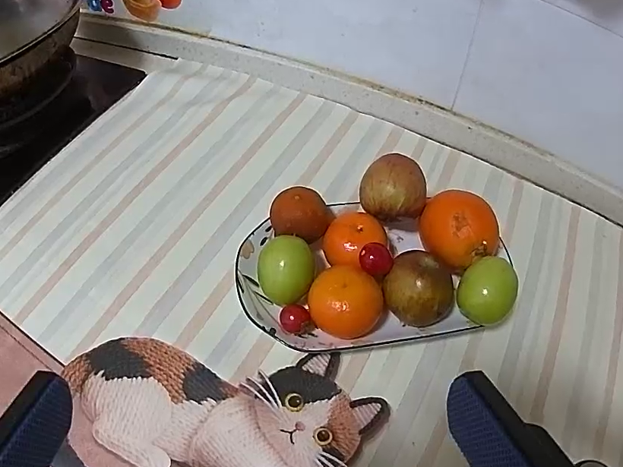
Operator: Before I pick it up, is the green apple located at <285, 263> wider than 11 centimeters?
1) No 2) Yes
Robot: 1
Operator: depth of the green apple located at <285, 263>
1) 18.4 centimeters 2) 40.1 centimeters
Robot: 2
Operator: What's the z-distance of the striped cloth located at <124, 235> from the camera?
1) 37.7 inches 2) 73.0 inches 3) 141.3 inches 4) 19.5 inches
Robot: 4
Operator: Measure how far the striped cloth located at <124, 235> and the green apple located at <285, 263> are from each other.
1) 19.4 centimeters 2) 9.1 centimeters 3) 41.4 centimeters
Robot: 1
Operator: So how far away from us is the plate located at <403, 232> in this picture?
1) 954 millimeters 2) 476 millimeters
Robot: 2
